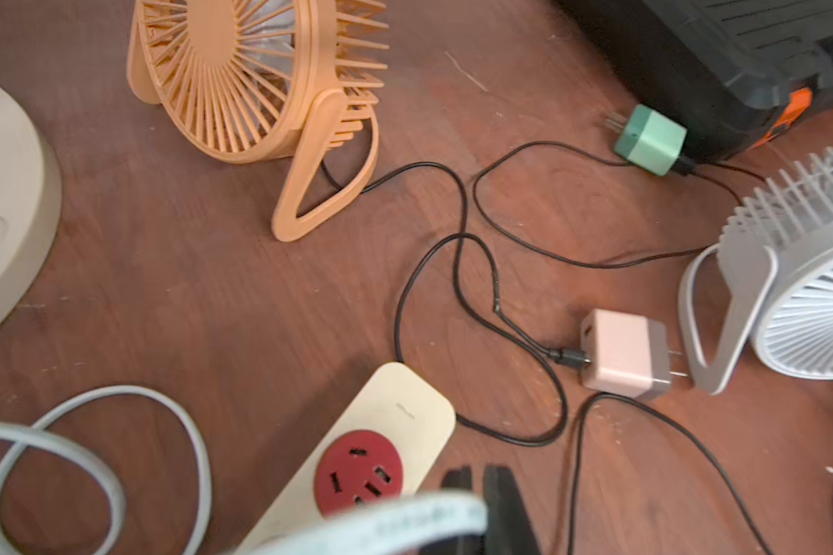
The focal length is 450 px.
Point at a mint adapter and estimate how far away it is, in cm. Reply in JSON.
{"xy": [648, 149], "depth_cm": 34.7}
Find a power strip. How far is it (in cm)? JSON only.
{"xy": [404, 411], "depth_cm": 20.5}
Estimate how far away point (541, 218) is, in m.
0.32
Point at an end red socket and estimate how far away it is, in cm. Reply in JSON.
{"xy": [357, 470], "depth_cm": 18.7}
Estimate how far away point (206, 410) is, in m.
0.21
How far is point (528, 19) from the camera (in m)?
0.43
